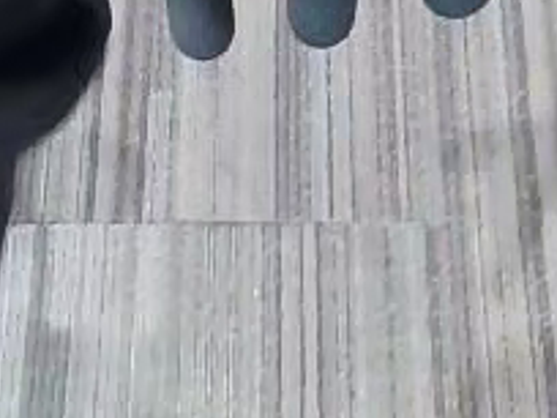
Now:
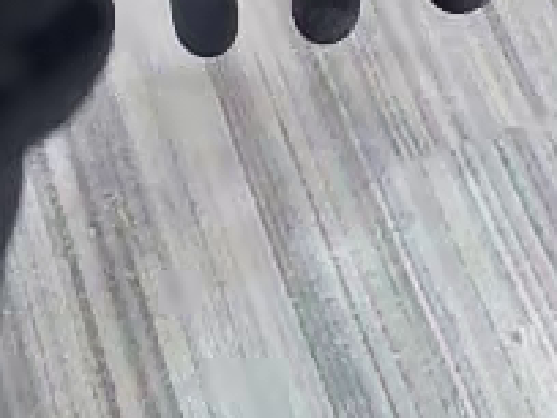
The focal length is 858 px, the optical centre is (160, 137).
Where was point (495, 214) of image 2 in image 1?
out of view
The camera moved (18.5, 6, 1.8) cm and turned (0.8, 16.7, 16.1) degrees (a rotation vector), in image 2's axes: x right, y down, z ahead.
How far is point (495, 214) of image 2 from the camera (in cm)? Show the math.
Same point in image 1: out of view, so can't triangulate
Estimated depth ≈ 53.5 cm
